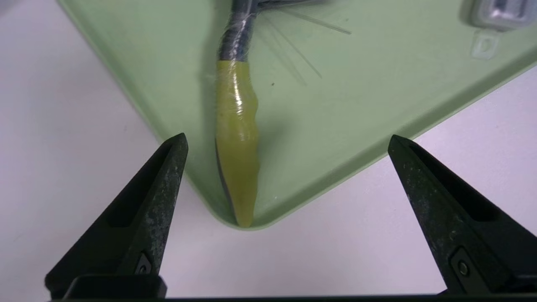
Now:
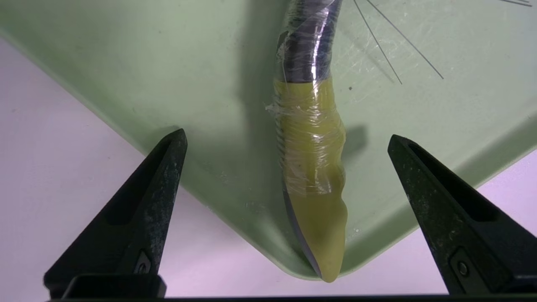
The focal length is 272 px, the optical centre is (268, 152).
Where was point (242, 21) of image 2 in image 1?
[207, 32]
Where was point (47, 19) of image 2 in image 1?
[96, 16]
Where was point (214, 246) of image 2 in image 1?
hidden
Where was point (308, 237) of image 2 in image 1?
[227, 173]
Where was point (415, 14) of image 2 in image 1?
[315, 44]
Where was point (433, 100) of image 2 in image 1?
[331, 102]
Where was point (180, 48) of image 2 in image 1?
[168, 43]
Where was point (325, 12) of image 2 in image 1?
[242, 23]
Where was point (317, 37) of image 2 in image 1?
[237, 37]
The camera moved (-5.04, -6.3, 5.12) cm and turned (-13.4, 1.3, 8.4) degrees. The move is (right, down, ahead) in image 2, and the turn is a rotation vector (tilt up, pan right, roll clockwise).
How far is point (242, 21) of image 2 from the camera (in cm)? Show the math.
Same point in image 1: (207, 32)
Lens distortion: small
Without the rotation = (207, 32) rotated by (13.4, -1.3, -8.4) degrees = (167, -42)
Disparity in x = 167 − 242 = -75 px
Pixels from centre = 167 − 268 = -101 px
Depth = (focal length × move right − pixels from centre × move ahead) / disparity = (272 × (-5.04) − (-101) × 5.12) / (-75) = (-1370.88 − (-517.12)) / (-75) = -853.76 / (-75) = 11.4 cm
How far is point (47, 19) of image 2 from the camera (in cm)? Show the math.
Same point in image 1: (96, 16)
Lens distortion: small
Without the rotation = (96, 16) rotated by (13.4, -1.3, -8.4) degrees = (33, -45)
Disparity in y = -45 − 19 = -64 px
Pixels from centre = -45 − 152 = -197 px
Depth = (focal length × move down − pixels from centre × move ahead) / disparity = (272 × (-6.3) − (-197) × 5.12) / (-64) = (-1713.6 − (-1008.64)) / (-64) = -704.96 / (-64) = 11.0 cm
